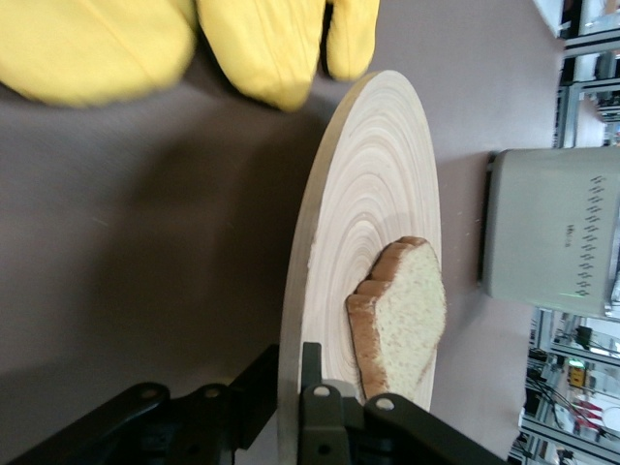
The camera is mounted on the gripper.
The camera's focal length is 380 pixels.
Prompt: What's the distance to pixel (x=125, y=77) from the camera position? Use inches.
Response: Its depth is about 5.4in.

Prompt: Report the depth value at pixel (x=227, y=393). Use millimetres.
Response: It's 116mm away.

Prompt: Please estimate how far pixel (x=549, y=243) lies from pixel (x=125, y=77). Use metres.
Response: 0.568m

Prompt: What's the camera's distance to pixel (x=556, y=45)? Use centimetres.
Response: 97.1cm or so.

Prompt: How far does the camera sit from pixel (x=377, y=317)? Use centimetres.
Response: I'd estimate 22.8cm.

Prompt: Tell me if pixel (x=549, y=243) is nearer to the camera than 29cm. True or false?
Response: false

